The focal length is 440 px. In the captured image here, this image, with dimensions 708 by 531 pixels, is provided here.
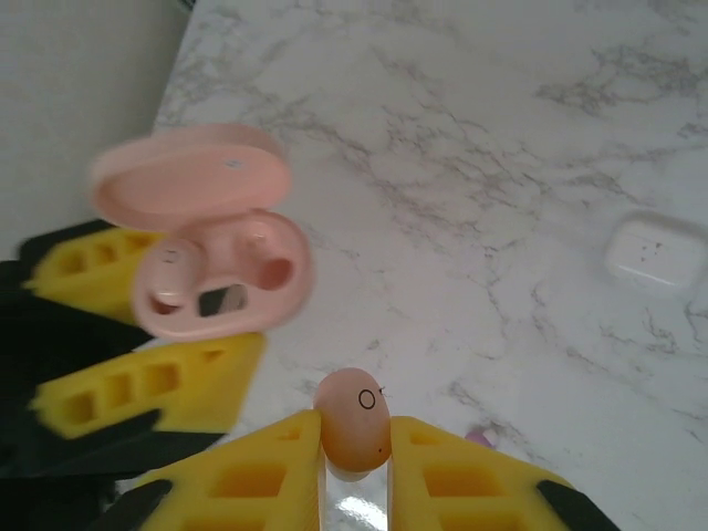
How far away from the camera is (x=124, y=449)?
0.405ft

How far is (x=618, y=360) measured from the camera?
31.7cm

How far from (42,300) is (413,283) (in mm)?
307

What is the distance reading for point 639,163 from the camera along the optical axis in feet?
1.107

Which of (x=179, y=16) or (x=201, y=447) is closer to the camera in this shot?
(x=201, y=447)

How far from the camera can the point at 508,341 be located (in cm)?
35.7

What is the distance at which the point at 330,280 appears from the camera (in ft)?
1.484

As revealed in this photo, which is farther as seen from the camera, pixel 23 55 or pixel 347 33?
pixel 23 55

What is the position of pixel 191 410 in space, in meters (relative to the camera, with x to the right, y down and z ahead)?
(-0.047, 0.041, 0.125)

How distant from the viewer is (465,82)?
0.426 meters

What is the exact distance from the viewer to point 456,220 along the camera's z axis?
0.400 m

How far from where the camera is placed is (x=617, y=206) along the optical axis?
0.339 m

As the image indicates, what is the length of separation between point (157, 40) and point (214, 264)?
2.420 feet

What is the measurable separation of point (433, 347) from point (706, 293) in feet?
0.661

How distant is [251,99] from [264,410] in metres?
0.392

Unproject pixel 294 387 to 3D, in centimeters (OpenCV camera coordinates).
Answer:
(-6.1, 12.2, 44.6)

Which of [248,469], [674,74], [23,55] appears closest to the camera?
[248,469]

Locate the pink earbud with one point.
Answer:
(352, 425)
